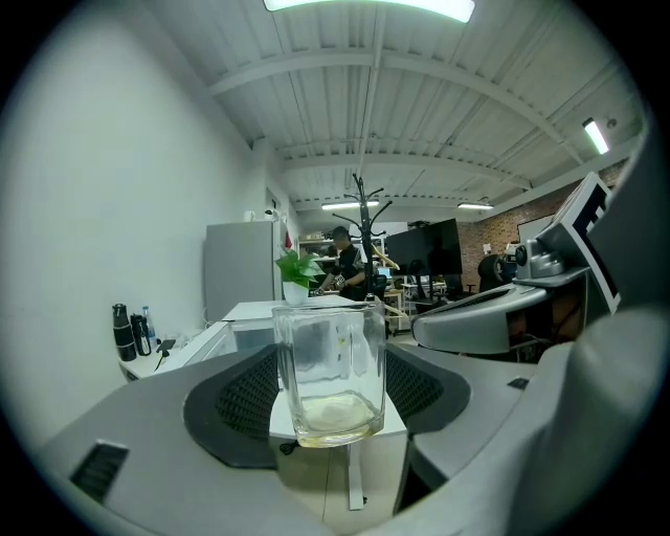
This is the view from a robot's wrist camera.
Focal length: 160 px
| cup pixel | column 329, row 366 |
